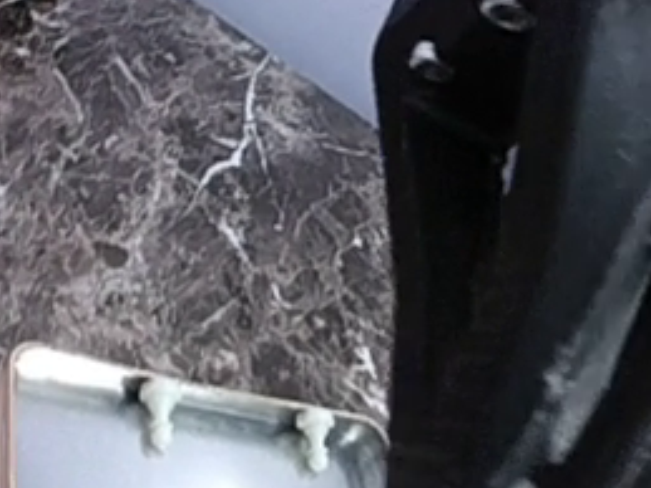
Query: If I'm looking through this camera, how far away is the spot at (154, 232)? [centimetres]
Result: 39.7 cm.
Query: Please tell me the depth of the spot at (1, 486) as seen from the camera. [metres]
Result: 0.248 m.
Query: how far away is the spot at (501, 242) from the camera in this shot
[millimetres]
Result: 90 mm.
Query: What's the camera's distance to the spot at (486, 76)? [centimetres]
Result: 11.9 cm.
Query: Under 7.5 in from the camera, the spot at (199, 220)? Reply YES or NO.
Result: NO.
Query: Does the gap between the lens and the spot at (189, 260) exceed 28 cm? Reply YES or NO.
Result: YES.
